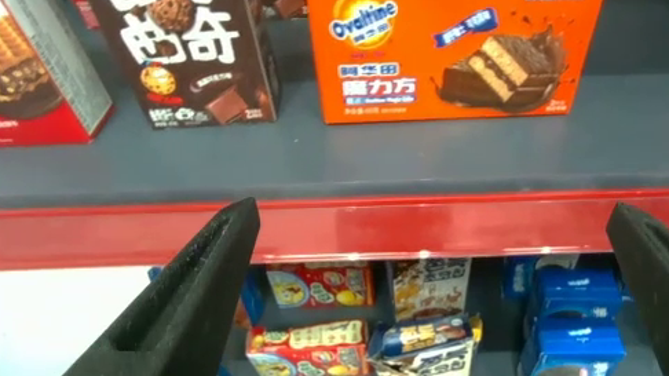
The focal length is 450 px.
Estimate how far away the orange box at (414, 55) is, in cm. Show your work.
True size ≈ 17.1 cm
Edges: (314, 55), (585, 55)
Size in pixels = 585 - 314 = 271 px
Distance = focal length × true size / size in pixels = 450 × 17.1 / 271 = 28.4 cm
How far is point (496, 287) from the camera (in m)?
0.705
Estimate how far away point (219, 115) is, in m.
0.313
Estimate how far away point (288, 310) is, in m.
0.681
